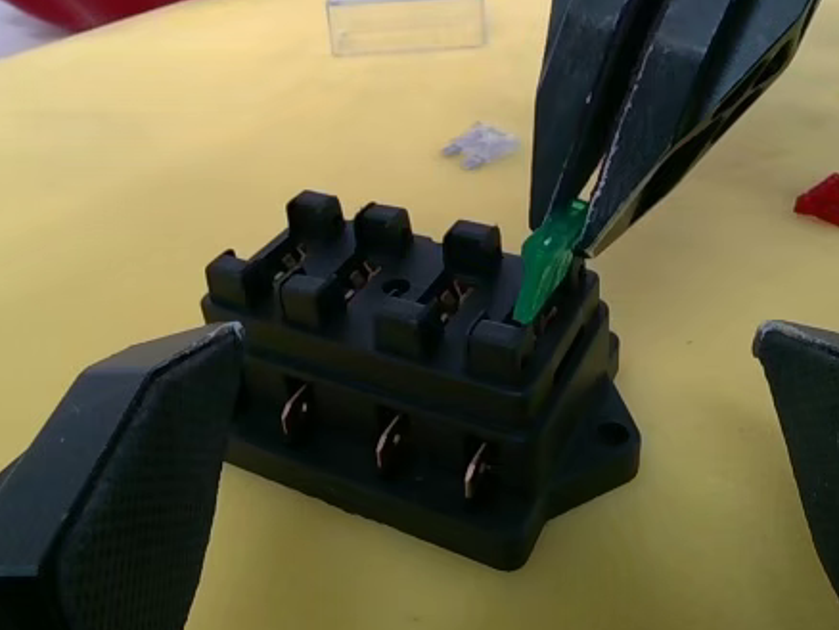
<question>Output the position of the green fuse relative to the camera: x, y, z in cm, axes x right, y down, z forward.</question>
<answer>[1.8, -0.2, 11.3]</answer>
